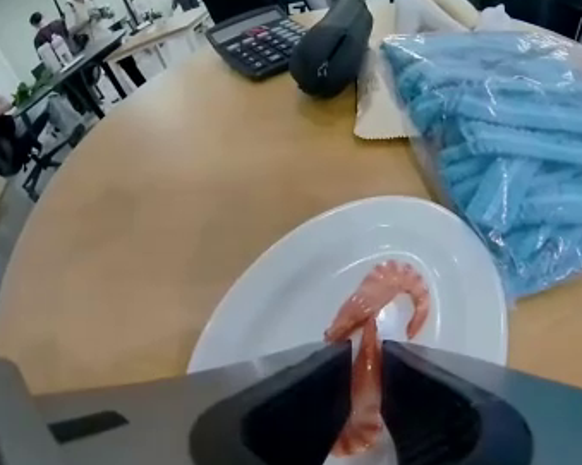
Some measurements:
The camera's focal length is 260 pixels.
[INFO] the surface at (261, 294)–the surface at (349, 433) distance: 7.7 cm
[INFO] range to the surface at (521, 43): 13.2 cm
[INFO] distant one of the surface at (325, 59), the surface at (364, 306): the surface at (325, 59)
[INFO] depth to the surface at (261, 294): 12.8 cm
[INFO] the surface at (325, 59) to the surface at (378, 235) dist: 13.5 cm
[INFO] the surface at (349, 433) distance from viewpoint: 10.3 cm
